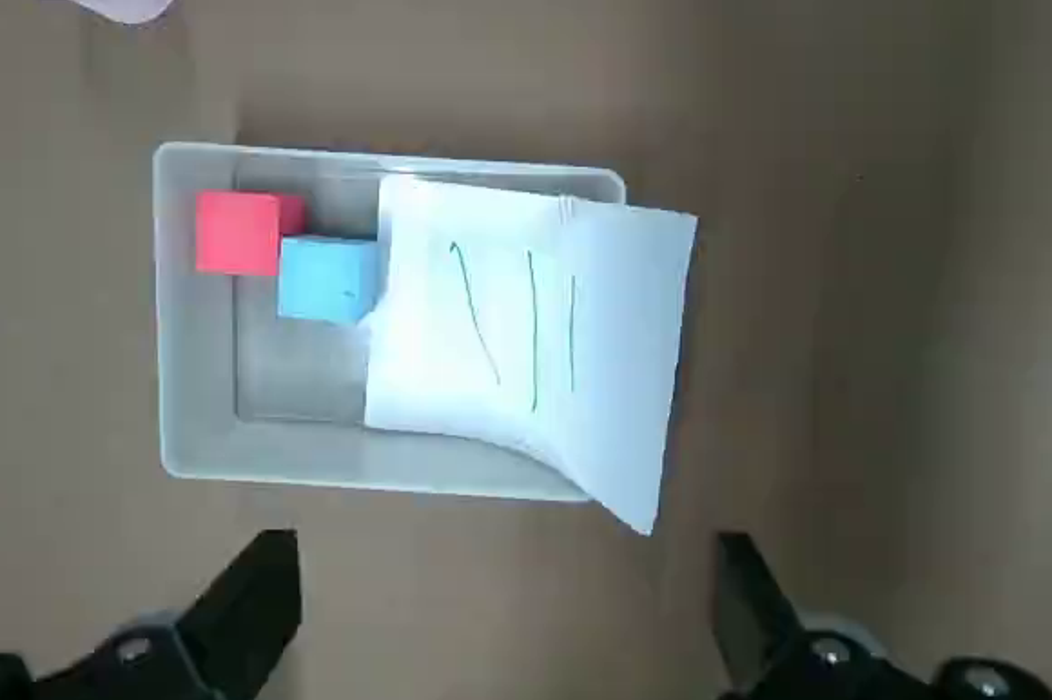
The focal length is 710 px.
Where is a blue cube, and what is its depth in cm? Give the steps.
Pixel: (325, 278)
Opposite edges: (326, 319), (331, 238)
Apparent size = √((331 - 326)² + (319 - 238)²) = 81 px
Physical size ≈ 6.2 cm
Distance = focal length · physical size / apparent size = 710 · 6.2 / 81 = 54.3 cm
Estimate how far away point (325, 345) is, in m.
0.598
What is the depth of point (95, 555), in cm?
62.8
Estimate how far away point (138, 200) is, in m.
0.575
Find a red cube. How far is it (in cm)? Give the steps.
Pixel: (238, 231)
Opposite edges: (197, 231), (293, 235)
Apparent size = √((293 - 197)² + (235 - 231)²) = 96 px
Physical size ≈ 6.8 cm
Distance = focal length · physical size / apparent size = 710 · 6.8 / 96 = 50.3 cm
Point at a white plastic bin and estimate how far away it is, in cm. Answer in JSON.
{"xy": [198, 450], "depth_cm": 53.6}
